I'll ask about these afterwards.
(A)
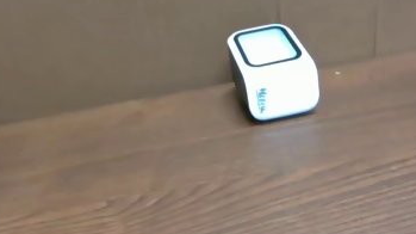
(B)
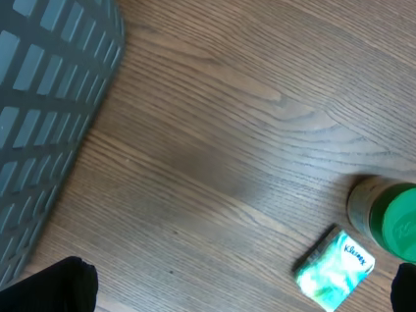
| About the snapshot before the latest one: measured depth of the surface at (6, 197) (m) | 0.42 |
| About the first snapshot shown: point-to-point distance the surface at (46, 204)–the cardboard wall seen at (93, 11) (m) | 0.30 |
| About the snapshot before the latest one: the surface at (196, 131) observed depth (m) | 0.50 |
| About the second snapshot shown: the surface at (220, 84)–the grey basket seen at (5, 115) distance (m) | 0.20 |
